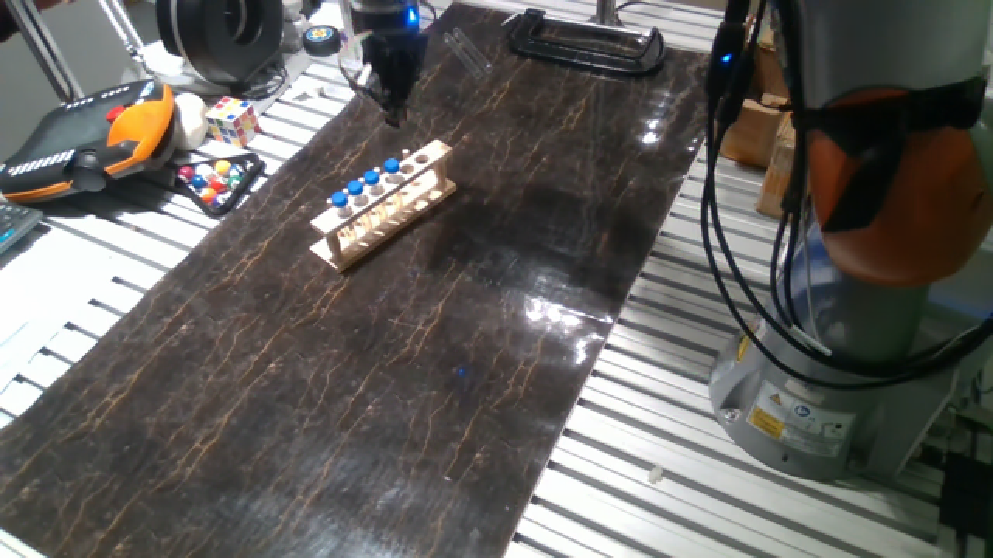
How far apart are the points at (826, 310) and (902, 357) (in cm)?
7.5
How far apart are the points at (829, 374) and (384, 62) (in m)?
0.569
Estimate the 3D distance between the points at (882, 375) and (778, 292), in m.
0.117
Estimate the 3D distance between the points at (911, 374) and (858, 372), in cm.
5.2
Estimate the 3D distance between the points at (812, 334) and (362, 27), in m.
0.557
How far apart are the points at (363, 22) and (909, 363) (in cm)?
63.8
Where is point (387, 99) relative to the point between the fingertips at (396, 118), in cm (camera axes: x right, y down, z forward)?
-0.2, -0.8, -6.2
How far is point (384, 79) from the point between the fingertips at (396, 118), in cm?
6.9
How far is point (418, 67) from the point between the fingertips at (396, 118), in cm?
7.1
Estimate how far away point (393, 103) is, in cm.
86.4
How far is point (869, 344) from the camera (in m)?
0.642
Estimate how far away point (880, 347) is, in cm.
64.1
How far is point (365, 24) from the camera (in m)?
0.769
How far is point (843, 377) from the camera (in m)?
0.654
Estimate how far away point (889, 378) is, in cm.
65.0
